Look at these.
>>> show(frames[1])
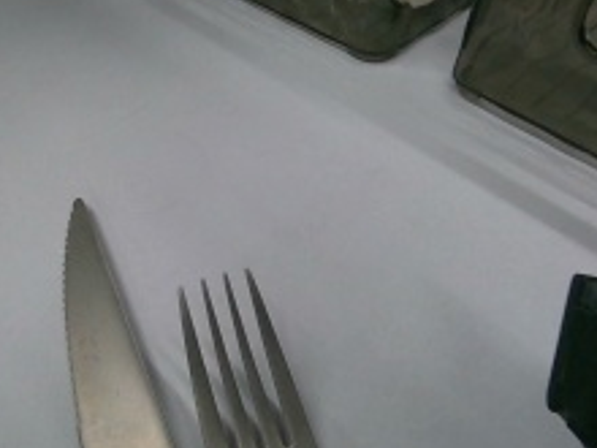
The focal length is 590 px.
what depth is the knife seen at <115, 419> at 130 millimetres.
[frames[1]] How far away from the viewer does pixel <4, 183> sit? 181 millimetres.
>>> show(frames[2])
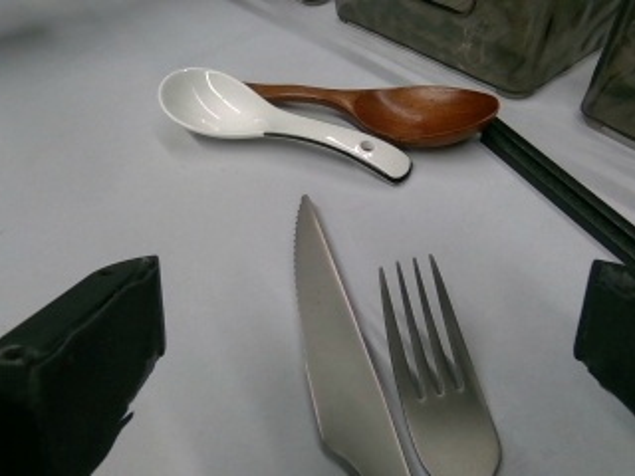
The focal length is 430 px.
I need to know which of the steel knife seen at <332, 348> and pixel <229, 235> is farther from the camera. Pixel <229, 235>.
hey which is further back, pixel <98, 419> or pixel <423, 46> Pixel <423, 46>.
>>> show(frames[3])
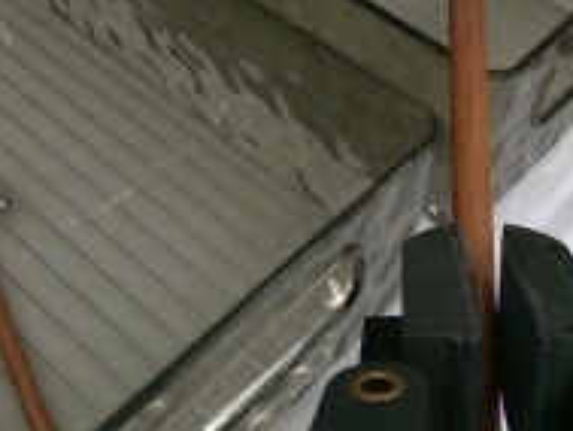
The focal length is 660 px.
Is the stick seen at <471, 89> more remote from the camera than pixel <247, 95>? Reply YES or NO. NO.
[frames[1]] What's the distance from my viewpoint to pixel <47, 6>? 255 millimetres.
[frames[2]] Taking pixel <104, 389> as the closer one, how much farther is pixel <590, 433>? 48 millimetres.
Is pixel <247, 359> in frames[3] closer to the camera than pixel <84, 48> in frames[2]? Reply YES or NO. YES.
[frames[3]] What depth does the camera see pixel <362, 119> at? 193 millimetres.
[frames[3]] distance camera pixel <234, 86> 240 millimetres.
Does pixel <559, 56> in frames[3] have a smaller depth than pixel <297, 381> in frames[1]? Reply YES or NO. NO.
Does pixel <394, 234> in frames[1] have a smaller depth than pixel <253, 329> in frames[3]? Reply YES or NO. NO.
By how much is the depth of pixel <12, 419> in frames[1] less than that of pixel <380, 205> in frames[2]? 48 millimetres.
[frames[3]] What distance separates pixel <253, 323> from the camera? 142 millimetres.
